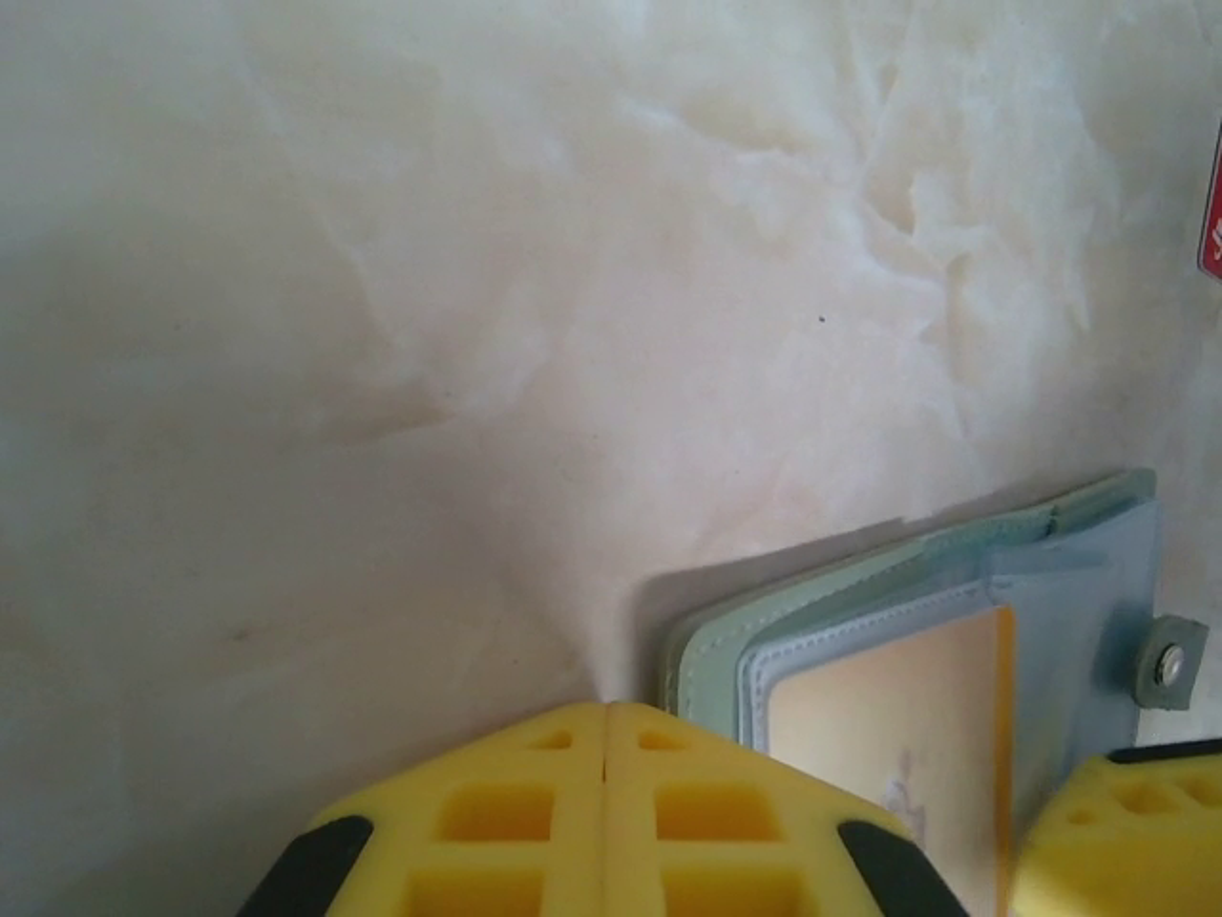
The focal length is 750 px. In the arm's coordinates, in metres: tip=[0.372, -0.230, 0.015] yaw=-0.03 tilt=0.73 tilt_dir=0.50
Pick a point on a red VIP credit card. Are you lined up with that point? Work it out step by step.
Red VIP credit card: pixel (1211, 234)
Where the gripper would land if it went straight down: (598, 735)
Offset right in the image ≈ 0.197 m
Offset up in the image ≈ 0.085 m
Image right, in the arm's axes = (cos(yaw), sin(yaw)) = (cos(-0.03), sin(-0.03)) = (1.000, -0.030)
Image up, in the arm's axes = (-sin(yaw), cos(yaw)) = (0.030, 1.000)
Move = offset right · image right + offset up · image up = 0.197 · (1.000, -0.030) + 0.085 · (0.030, 1.000) = (0.200, 0.079) m
New position = tip + move = (0.372, -0.230) + (0.200, 0.079) = (0.572, -0.151) m
Distance to move = √(0.200² + 0.079²) = 0.215 m
Lined up (within 0.02 m)? 0.215 ≥ 0.02, so no
